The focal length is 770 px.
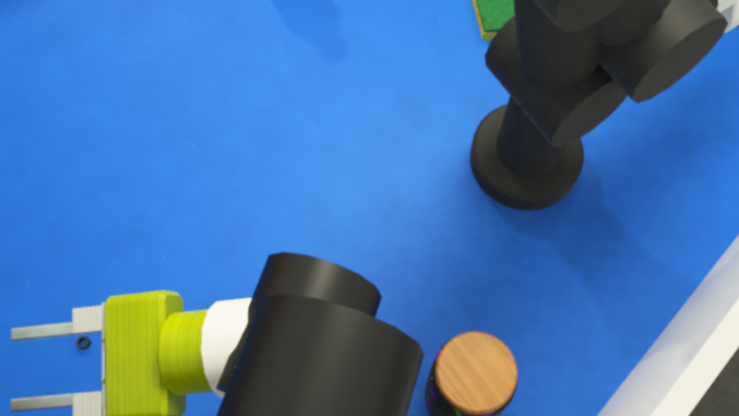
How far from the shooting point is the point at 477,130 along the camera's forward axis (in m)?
0.936

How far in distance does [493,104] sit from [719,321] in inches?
18.85

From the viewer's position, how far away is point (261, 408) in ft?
1.337

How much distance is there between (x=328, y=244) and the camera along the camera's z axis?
2.989 ft

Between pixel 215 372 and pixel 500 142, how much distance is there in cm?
43.9

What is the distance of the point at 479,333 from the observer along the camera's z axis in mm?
735

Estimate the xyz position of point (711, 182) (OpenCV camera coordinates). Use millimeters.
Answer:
(428, -31, 944)

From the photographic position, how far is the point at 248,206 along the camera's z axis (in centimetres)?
93.1

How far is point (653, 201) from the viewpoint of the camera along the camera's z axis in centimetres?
93.3

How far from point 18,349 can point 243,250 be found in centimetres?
26.0

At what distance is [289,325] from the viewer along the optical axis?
1.399ft

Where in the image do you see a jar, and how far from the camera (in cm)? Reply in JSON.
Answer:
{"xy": [471, 382], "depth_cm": 71.6}

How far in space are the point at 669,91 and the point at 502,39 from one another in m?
0.360

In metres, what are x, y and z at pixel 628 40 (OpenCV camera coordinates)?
(0.221, -0.143, 0.647)

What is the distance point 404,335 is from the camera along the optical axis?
1.434ft
